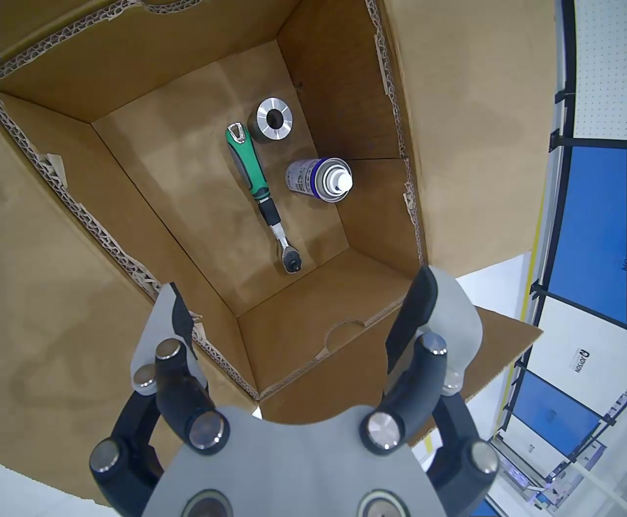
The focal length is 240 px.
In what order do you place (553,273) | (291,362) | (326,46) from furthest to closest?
(553,273), (291,362), (326,46)

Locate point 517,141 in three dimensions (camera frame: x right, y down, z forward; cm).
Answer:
(18.6, -10.9, 19.3)

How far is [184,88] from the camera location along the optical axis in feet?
0.78

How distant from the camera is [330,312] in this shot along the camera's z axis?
29.2 cm

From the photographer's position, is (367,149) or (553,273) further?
(553,273)

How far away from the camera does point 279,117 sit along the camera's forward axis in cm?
24.5

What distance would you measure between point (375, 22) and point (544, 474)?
601.2cm

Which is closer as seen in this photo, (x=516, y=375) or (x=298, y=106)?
(x=298, y=106)

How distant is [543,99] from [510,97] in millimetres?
33

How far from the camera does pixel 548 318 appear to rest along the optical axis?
2.38 meters

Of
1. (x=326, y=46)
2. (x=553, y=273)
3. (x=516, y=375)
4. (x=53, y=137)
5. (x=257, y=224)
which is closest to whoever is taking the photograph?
(x=53, y=137)

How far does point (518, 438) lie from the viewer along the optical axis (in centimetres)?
357.2

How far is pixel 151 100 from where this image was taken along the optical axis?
0.23 m

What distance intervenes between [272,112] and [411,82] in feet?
0.46

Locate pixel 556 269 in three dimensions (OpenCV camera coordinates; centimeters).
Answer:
(234.1, 4.3, 207.9)

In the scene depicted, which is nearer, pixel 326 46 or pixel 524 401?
pixel 326 46

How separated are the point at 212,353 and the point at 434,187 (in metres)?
0.24

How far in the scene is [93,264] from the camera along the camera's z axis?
0.436 ft

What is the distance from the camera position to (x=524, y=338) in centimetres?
16.8

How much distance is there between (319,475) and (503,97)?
27.1 cm

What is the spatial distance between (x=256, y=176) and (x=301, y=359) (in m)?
0.21

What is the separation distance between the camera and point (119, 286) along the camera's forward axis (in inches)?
5.64

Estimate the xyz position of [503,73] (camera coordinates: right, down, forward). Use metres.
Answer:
(0.155, -0.151, 0.166)
